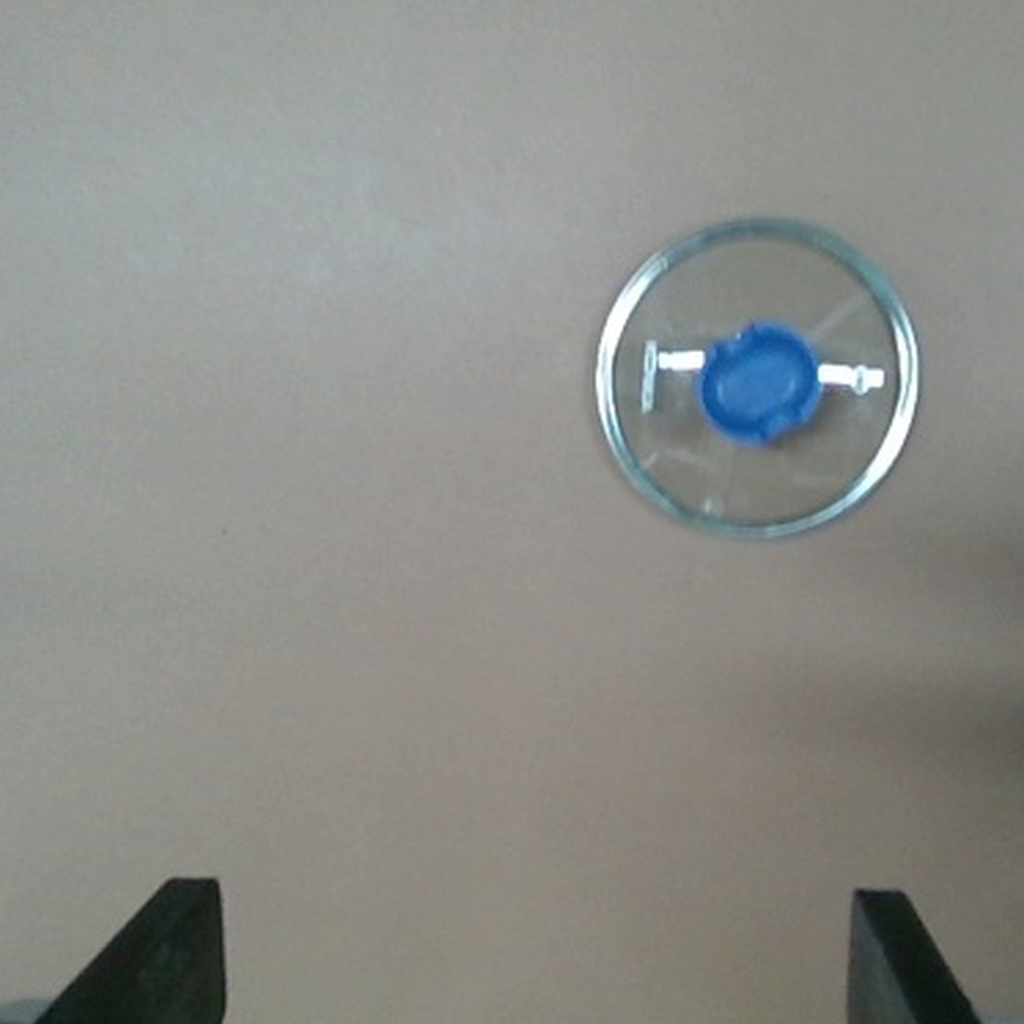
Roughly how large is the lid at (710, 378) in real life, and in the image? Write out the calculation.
Physical size ≈ 17.3 cm
Endpoints: (597, 378), (915, 378)
Apparent size = 915 - 597 = 318 px
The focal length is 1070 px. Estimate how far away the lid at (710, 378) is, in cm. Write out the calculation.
Depth = focal length · physical size / apparent size = 1070 · 17.3 / 318 = 58.2 cm
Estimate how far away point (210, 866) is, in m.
0.661
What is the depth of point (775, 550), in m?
0.600
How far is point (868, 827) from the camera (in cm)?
62.3
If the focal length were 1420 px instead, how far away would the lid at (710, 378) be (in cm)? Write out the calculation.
Depth = focal length · physical size / apparent size = 1420 · 17.3 / 318 = 77.3 cm
